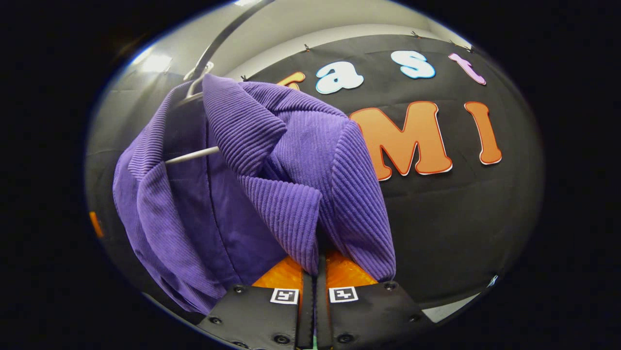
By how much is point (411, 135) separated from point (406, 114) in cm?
10.2

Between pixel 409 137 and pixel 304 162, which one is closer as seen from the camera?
pixel 304 162

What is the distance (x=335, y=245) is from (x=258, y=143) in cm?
10.0

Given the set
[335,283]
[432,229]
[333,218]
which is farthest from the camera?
[432,229]

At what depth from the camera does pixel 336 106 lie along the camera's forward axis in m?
0.64

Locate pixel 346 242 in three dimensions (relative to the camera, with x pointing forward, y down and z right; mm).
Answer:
(103, 52, 25)

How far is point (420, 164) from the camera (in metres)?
0.49

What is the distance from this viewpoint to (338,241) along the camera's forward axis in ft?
0.34

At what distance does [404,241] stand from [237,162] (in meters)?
0.71

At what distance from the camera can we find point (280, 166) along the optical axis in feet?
0.37

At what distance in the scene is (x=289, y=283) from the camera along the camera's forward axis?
0.248 ft

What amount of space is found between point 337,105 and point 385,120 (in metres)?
0.23

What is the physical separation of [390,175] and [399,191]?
0.267ft

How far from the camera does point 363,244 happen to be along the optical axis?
99 millimetres

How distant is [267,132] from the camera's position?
0.10 meters

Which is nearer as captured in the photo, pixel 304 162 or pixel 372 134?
pixel 304 162

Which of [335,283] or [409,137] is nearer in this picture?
[335,283]

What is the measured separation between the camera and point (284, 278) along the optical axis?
0.08 meters

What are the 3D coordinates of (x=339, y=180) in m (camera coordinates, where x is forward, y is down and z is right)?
(0.096, 0.001, 0.017)

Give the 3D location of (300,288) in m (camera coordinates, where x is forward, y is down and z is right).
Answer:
(0.071, 0.073, -0.006)

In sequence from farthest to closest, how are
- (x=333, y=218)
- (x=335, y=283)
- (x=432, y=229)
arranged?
(x=432, y=229)
(x=333, y=218)
(x=335, y=283)

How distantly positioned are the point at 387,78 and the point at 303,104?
683 mm

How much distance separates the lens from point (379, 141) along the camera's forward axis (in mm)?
563
